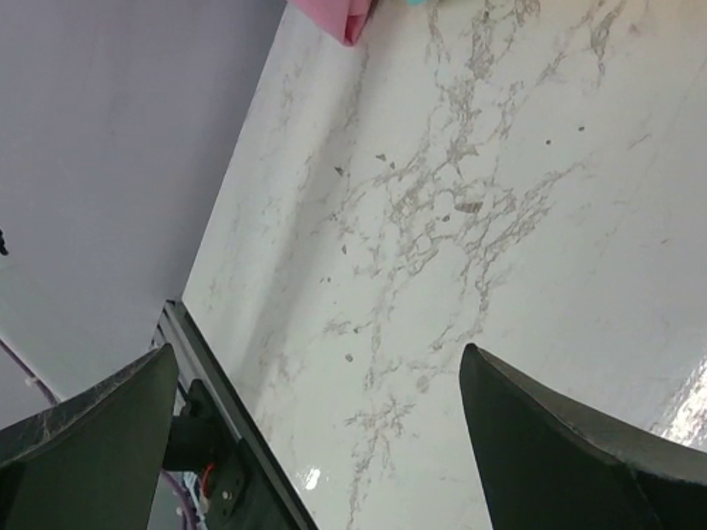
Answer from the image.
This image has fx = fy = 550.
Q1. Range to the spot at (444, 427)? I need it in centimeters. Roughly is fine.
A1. 38 cm

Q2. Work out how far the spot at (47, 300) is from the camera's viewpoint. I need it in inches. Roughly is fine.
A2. 20 in

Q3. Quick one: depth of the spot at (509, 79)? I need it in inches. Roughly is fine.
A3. 16 in

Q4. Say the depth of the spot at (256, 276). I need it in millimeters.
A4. 654 mm

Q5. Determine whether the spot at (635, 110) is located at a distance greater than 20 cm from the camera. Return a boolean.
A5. True

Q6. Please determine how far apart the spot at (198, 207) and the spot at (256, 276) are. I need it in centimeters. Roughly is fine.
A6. 26 cm

